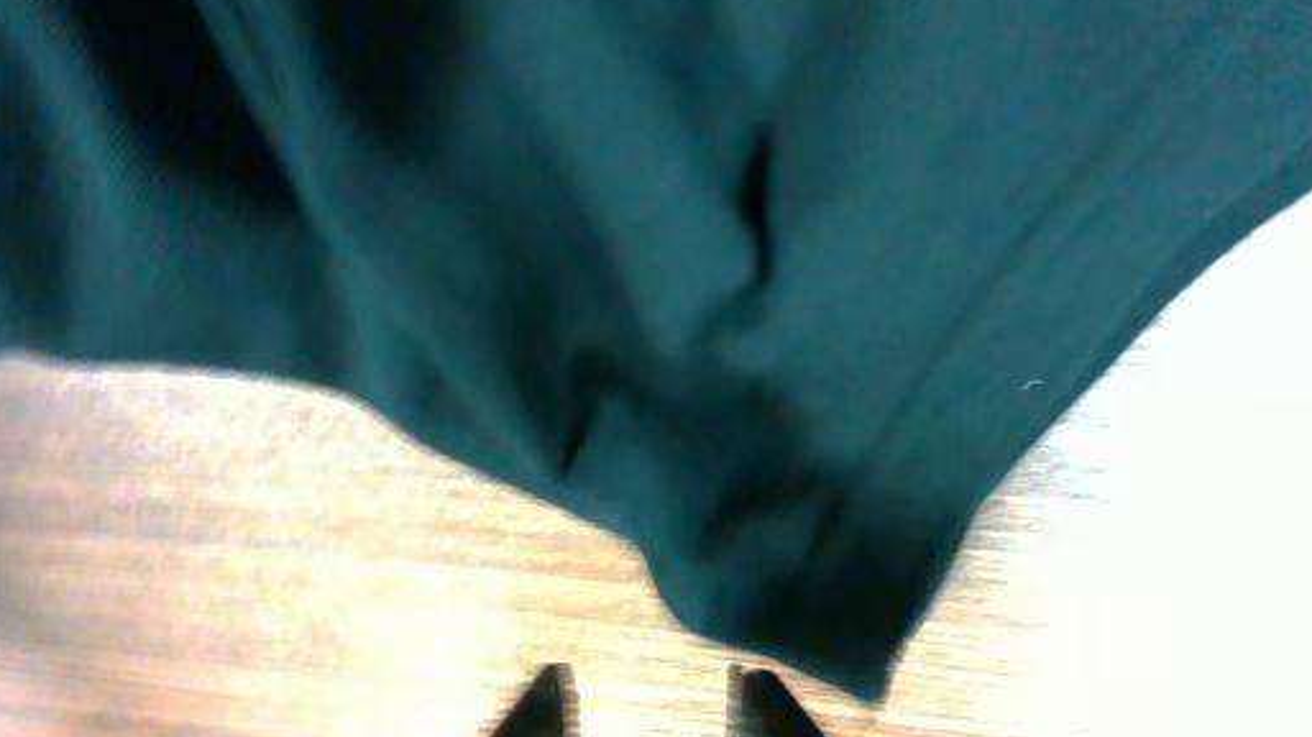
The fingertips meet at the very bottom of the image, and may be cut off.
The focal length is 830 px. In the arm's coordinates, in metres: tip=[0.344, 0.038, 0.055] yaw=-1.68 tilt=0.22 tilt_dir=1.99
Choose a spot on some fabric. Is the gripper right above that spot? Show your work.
Fabric: at (722, 218)
Where the gripper would land: (742, 413)
Offset right in the picture ≈ -0.004 m
Offset up in the picture ≈ 0.036 m
Picture right, in the arm's axes = (cos(yaw), sin(yaw)) = (cos(-1.68), sin(-1.68)) = (-0.109, -0.994)
Picture up, in the arm's axes = (-sin(yaw), cos(yaw)) = (0.994, -0.109)
Move = offset right × picture right + offset up × picture up = -0.004 × (-0.109, -0.994) + 0.036 × (0.994, -0.109) = (0.036, 0.000) m
Target = tip + move = (0.344, 0.038) + (0.036, 0.000) = (0.380, 0.038) m
Distance to move = √(0.036² + 0.000²) = 0.036 m
Lined up (within 0.02 m)? 0.036 ≥ 0.02, so no
